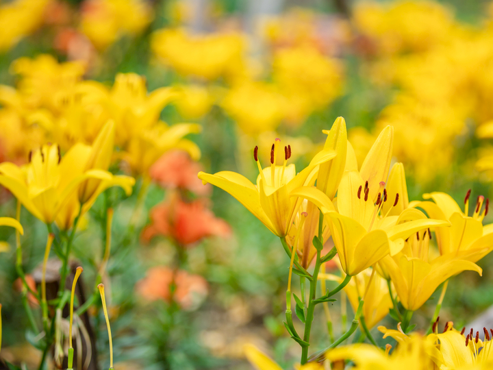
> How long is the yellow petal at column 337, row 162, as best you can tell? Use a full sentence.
The physical length of the yellow petal at column 337, row 162 comes to roughly 0.089 m.
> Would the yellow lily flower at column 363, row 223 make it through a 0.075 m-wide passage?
no
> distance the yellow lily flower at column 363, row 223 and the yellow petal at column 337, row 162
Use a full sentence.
The yellow petal at column 337, row 162 lies at a distance from the yellow lily flower at column 363, row 223 of about 0.079 m.
